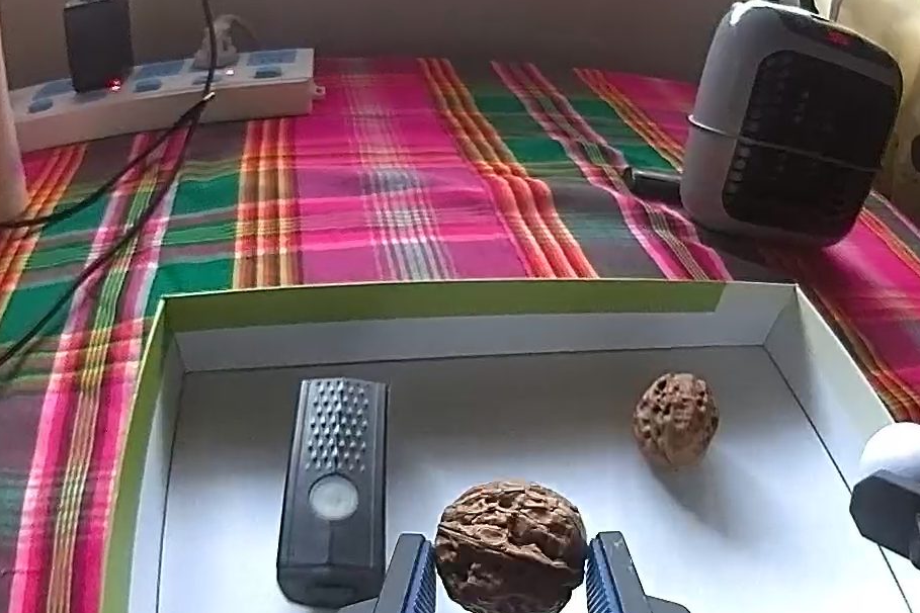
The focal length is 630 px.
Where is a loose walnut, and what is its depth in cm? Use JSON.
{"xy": [673, 426], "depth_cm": 18.9}
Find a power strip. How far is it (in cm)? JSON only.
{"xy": [174, 94], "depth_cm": 31.8}
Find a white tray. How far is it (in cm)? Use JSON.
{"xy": [763, 525], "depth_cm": 19.5}
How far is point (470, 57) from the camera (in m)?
0.510
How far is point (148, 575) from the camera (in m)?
0.141
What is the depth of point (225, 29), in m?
0.343
